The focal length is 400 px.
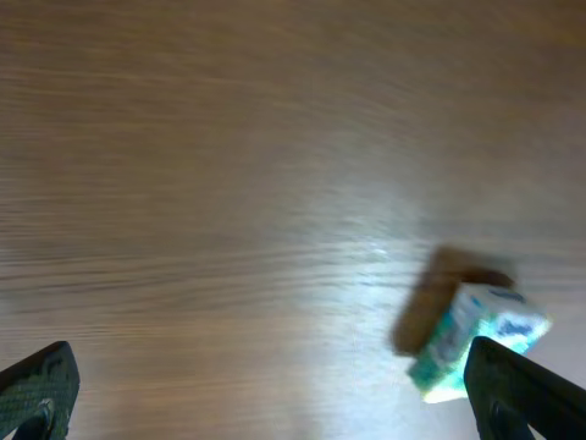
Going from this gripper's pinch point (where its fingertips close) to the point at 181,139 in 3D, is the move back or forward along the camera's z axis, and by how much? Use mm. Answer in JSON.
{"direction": "forward", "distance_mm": 65}

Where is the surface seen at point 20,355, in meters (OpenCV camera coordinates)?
(-0.142, 0.070, 0.197)

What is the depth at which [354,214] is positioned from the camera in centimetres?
19.7

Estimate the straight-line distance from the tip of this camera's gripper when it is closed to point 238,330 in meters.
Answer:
0.13

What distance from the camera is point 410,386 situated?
0.28 metres

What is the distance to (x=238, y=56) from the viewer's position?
149mm

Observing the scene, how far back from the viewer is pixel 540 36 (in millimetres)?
171

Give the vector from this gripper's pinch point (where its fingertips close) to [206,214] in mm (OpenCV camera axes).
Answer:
(-34, -36, 85)

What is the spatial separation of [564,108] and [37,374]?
0.23 m

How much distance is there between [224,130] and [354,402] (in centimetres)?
21.3

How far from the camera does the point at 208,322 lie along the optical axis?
0.21 m

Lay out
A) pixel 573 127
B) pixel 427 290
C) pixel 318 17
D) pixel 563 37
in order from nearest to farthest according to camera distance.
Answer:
pixel 318 17
pixel 563 37
pixel 573 127
pixel 427 290

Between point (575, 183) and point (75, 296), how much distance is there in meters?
0.27

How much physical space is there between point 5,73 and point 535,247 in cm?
27.2

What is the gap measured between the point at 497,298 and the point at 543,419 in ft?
0.56

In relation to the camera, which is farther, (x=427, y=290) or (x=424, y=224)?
(x=427, y=290)

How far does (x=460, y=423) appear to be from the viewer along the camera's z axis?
1.055 feet

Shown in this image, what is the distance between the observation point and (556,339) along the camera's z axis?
289mm

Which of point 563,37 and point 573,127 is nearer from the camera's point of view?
point 563,37

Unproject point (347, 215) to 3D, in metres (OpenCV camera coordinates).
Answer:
(0.026, -0.002, 0.197)

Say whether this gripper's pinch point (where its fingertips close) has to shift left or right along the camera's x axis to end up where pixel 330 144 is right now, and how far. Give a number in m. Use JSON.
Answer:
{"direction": "right", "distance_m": 0.022}

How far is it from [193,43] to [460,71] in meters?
0.11

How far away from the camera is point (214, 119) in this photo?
0.16 m

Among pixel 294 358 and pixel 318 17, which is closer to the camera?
pixel 318 17

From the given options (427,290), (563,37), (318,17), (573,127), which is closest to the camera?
(318,17)

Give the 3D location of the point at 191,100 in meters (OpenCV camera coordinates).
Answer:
(-0.040, -0.047, 0.154)

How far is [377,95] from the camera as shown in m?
0.17
